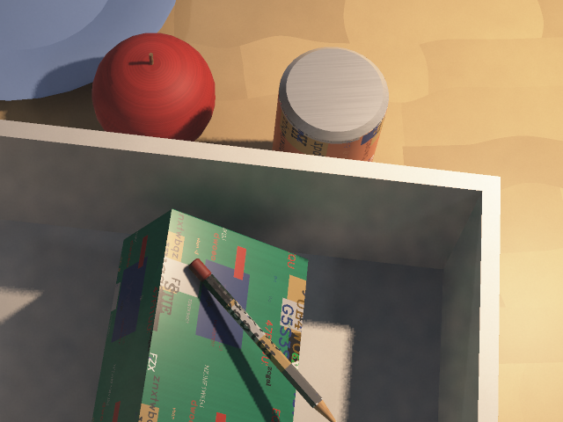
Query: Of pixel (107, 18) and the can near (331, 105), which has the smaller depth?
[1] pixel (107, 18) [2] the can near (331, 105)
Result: [2] the can near (331, 105)
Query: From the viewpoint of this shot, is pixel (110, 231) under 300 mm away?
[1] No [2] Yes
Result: [1] No
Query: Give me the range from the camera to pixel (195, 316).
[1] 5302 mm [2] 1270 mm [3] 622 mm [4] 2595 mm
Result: [3] 622 mm
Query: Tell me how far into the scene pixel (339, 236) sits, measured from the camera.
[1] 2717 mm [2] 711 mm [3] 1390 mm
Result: [2] 711 mm
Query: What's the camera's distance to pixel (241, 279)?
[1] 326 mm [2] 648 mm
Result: [2] 648 mm
